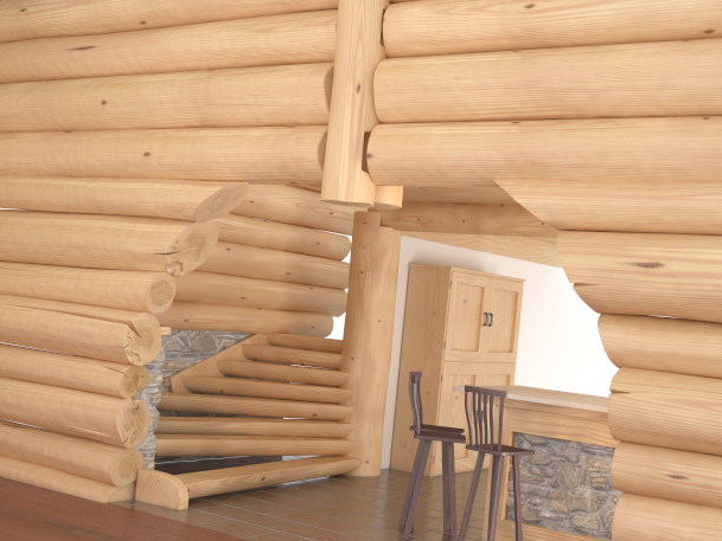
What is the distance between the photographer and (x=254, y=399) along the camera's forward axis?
11.2 m

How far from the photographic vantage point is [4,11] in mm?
10315

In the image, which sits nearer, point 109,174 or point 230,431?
point 109,174

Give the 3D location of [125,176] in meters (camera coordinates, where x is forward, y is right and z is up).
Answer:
(9.24, -2.04, 0.81)

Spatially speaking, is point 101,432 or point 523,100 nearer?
point 523,100

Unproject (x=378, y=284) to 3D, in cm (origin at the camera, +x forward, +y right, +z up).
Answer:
(1158, 20, -16)

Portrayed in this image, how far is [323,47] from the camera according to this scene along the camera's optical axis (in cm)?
804

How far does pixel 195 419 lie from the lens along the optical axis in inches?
416

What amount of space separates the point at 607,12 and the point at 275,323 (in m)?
6.56

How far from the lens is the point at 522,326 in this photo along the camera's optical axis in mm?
14719

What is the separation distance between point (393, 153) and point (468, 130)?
1.98 ft

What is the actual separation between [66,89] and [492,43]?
4.28 metres

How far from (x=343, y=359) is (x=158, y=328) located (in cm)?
297

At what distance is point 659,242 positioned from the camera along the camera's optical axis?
627 cm

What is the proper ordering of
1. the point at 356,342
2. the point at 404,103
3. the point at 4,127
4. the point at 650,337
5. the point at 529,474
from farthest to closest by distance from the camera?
the point at 356,342, the point at 4,127, the point at 529,474, the point at 404,103, the point at 650,337

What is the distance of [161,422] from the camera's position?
1021 centimetres

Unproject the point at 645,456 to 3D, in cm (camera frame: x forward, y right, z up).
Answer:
(620, 171, -112)

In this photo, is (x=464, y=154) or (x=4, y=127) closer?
(x=464, y=154)

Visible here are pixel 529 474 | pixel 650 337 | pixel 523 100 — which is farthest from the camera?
pixel 529 474

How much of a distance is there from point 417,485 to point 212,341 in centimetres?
391

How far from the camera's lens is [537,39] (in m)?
7.01

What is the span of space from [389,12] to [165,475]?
168 inches

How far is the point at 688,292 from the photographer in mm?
6064
